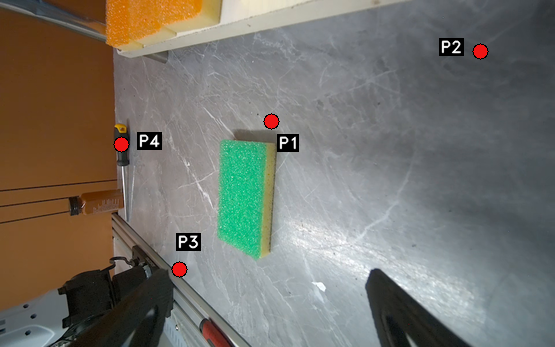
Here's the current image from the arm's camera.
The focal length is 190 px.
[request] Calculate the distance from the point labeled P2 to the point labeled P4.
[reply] 60.6 centimeters
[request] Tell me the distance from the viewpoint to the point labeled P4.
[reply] 47.5 centimeters
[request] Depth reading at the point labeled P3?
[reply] 35.8 centimeters
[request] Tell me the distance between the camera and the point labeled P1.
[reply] 20.7 centimeters
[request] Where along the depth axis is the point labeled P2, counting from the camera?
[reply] 11.1 centimeters
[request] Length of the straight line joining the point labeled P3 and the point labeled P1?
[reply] 31.8 centimeters
